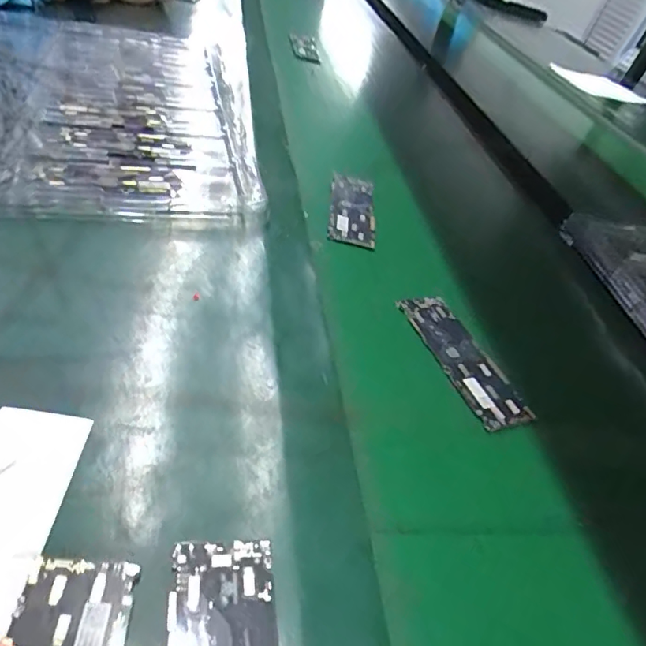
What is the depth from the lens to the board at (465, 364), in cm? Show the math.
Edges: (418, 298), (513, 427)
Physical size parallel to the image plane ≈ 11.9 cm
Apparent size = √((513 - 418)² + (427 - 298)²) = 160 px
Focal length ≈ 500 px
Depth = focal length × physical size / apparent size = 500 × 11.9 / 160 = 37.2 cm
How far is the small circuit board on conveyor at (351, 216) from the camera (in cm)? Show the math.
Edges: (352, 177), (352, 245)
Physical size parallel to the image plane ≈ 6.8 cm
Apparent size = 245 - 177 = 68 px
Depth = focal length × physical size / apparent size = 500 × 6.8 / 68 = 50.0 cm
